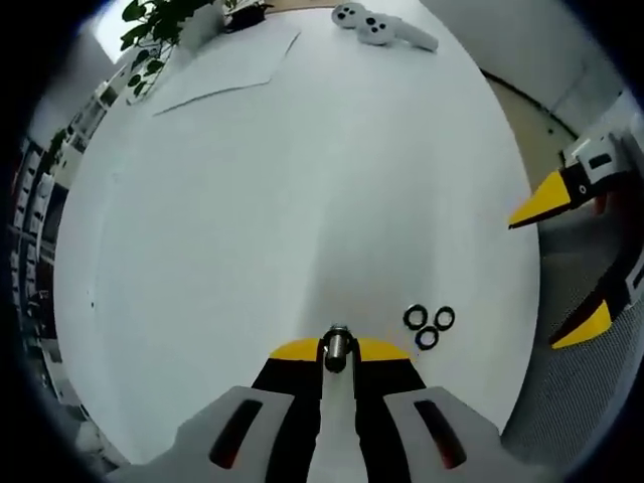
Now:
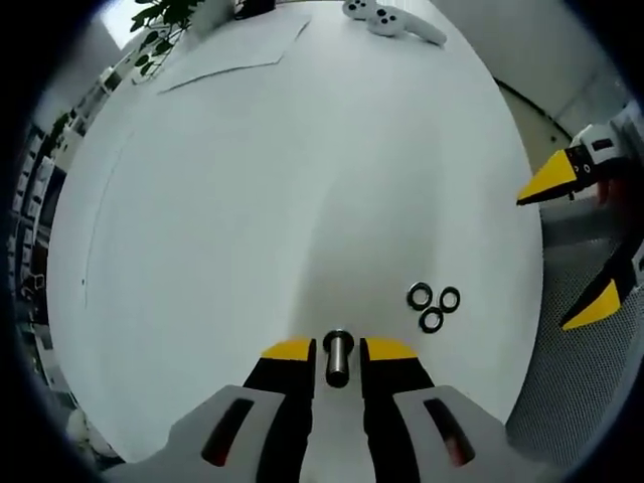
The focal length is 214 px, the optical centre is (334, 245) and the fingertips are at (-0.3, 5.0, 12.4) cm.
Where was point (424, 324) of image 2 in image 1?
[420, 342]
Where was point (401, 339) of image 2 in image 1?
[394, 342]
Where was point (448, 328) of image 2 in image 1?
[443, 343]
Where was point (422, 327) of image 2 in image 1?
[418, 344]
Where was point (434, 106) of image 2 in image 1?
[428, 117]
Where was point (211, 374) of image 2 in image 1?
[219, 379]
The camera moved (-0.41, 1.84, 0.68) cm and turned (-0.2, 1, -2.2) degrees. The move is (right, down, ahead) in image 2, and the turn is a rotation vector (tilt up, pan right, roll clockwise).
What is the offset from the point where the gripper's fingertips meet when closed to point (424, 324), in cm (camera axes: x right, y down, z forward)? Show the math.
In image 1: (420, 342)
Lens distortion: too large to triangulate
Depth by eye ≈ 13.4 cm
Right of the camera ≈ 6.3 cm
Down from the camera ≈ 5.6 cm
From the fingertips = (right, down, depth) - fingertips = (6.3, 5.6, 13.4) - (-0.3, 5.0, 12.4) = (6.6, 0.6, 1.0) cm
Between the fingers? no
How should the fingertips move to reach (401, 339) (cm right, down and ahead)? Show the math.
In image 1: (394, 342)
Lens distortion: too large to triangulate
Depth by eye ≈ 13.3 cm
Right of the camera ≈ 4.7 cm
Down from the camera ≈ 6.5 cm
From the fingertips = (right, down, depth) - fingertips = (4.7, 6.5, 13.3) - (-0.3, 5.0, 12.4) = (5.0, 1.5, 0.9) cm
Between the fingers? maybe
